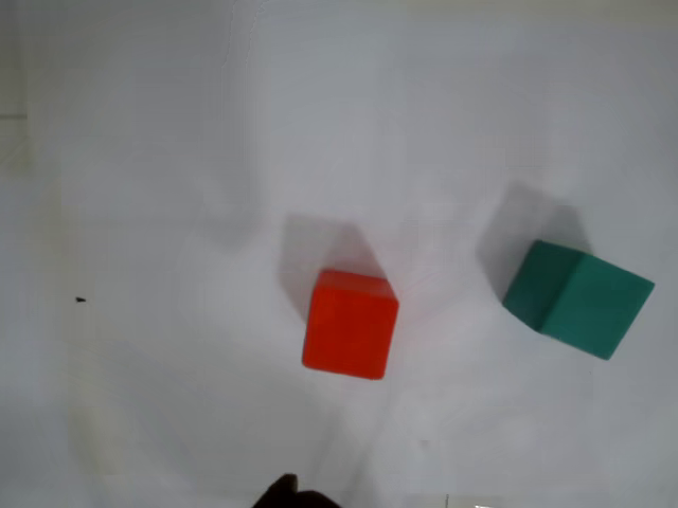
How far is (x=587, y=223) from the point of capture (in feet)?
0.62

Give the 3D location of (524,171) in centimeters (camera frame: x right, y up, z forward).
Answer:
(10.6, 5.2, 18.1)

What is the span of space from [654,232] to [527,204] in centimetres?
7.2

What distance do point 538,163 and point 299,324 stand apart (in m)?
0.14

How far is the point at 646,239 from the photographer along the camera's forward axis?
0.19 m

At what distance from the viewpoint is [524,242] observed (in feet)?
0.63

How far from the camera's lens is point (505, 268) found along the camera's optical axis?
196 millimetres

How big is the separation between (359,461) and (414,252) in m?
0.14

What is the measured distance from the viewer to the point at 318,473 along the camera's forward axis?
9.24 inches

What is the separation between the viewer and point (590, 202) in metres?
0.19

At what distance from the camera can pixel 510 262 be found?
7.67 inches

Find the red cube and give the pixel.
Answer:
[352,323]

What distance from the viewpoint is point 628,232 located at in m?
0.19

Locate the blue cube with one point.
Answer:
(576, 298)

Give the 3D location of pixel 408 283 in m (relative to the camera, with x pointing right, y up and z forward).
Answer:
(0.053, -0.003, 0.197)
